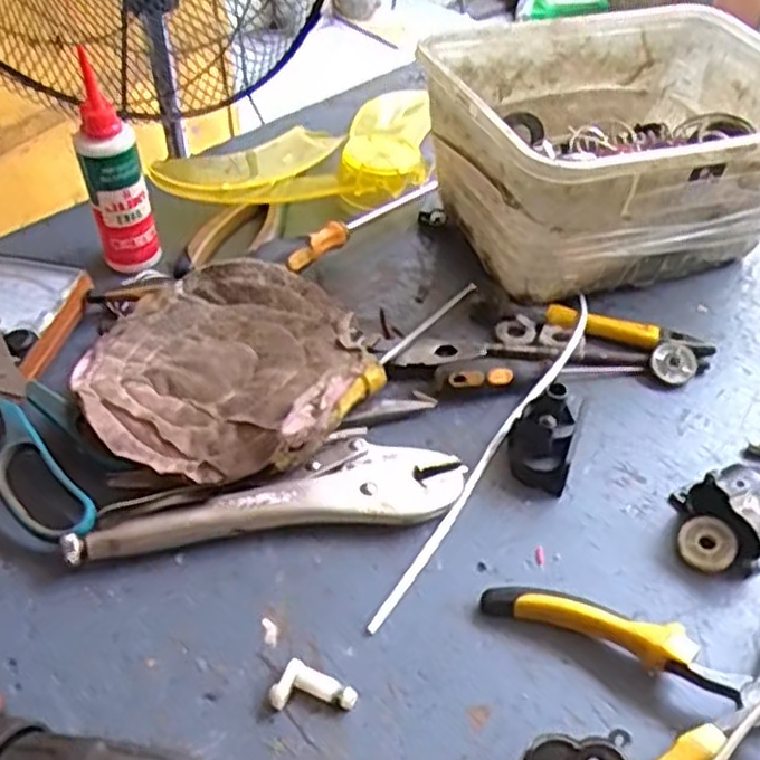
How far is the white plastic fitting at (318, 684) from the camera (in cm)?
38.8
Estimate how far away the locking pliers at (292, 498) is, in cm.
46.2
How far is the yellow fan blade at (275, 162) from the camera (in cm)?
69.1
